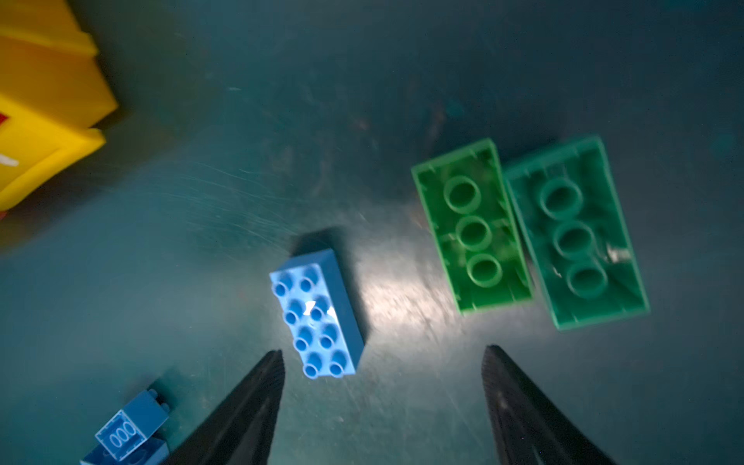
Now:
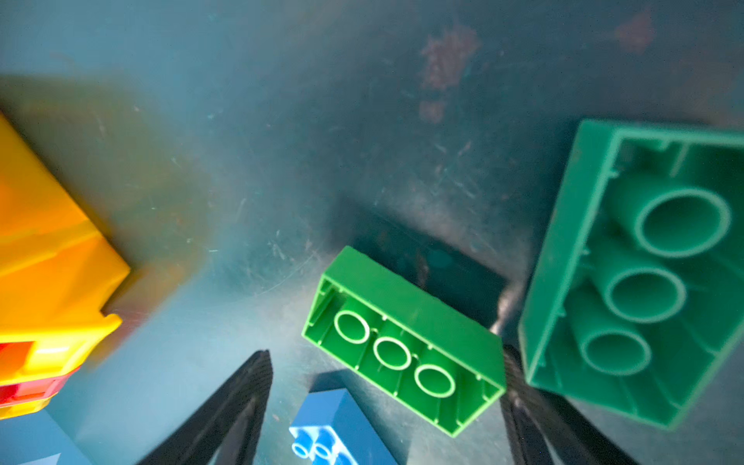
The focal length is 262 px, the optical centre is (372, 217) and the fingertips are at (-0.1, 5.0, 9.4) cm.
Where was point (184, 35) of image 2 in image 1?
out of view
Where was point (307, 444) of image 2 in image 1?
[289, 283]
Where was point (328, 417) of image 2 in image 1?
[315, 259]
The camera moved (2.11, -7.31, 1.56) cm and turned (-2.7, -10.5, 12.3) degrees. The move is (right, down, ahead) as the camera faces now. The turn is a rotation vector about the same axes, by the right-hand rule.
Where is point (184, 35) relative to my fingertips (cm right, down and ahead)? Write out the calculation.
Same point in image 1: out of view, so can't triangulate
Estimated depth ≈ 9.6 cm
Right of the camera ≈ -6.9 cm
Down from the camera ≈ -6.2 cm
Offset = (right, down, depth) − fingertips = (-6.9, -6.2, 9.6) − (-0.1, 5.0, 9.4) = (-6.8, -11.2, 0.2) cm
Between the fingers? no
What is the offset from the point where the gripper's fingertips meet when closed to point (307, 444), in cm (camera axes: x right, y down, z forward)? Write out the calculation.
Same point in image 1: (289, 283)
Lens distortion: small
With the camera's turn undone = (289, 283) rotated by (2.7, 10.5, -12.3) degrees = (353, 278)
Parallax in y = 278 − 444 = -166 px
Pixels from centre = 278 − 217 = 61 px
Depth = (focal length × move down − pixels from centre × move ahead) ÷ parallax = (262 × (-7.31) − 61 × 1.56) ÷ (-166) = (-1915.22 − 95.16) ÷ (-166) = -2010.38 ÷ (-166) = 12.1 cm
Right of the camera ≈ -3.0 cm
Down from the camera ≈ 9.8 cm
Offset = (right, down, depth) − fingertips = (-3.0, 9.8, 12.1) − (-0.1, 5.0, 9.4) = (-2.9, 4.8, 2.7) cm
Between the fingers? no
